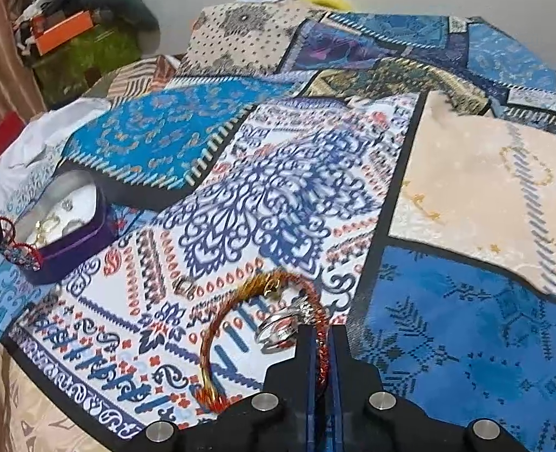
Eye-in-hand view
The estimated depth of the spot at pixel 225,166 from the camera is 11in.
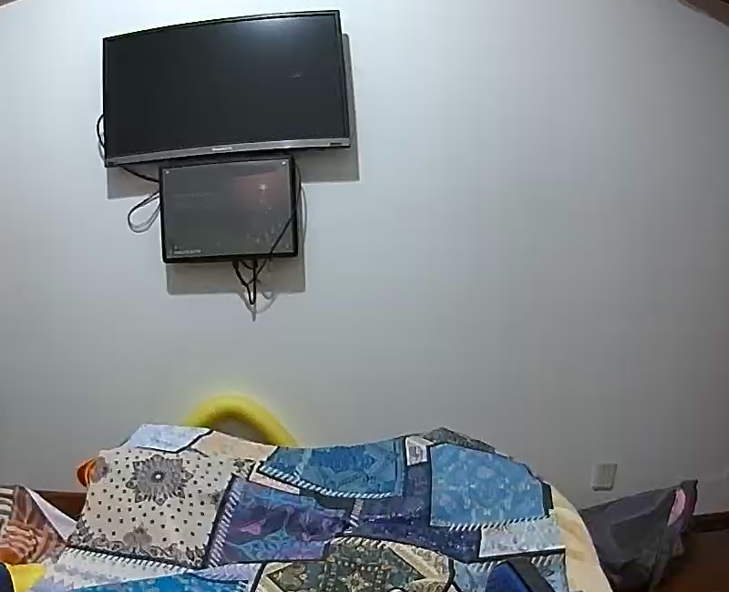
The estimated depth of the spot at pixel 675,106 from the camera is 67in.
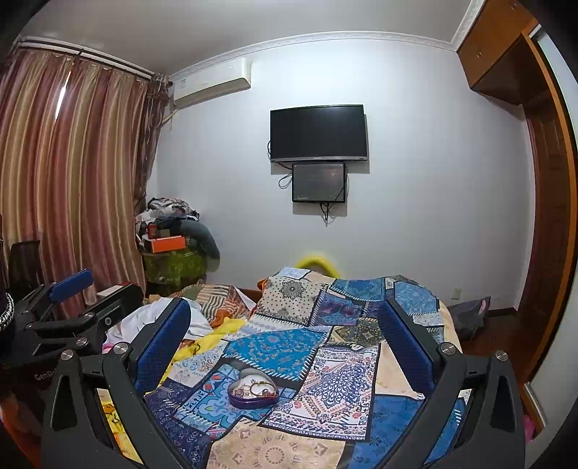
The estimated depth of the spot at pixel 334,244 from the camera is 66in.
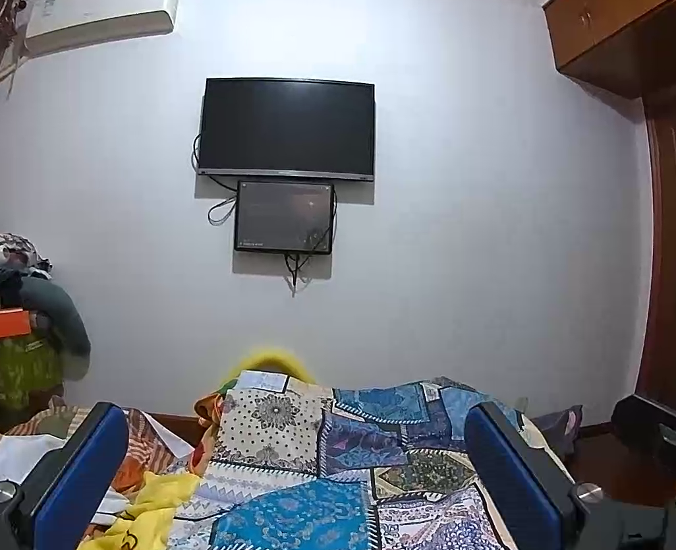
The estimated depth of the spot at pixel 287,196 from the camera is 63in.
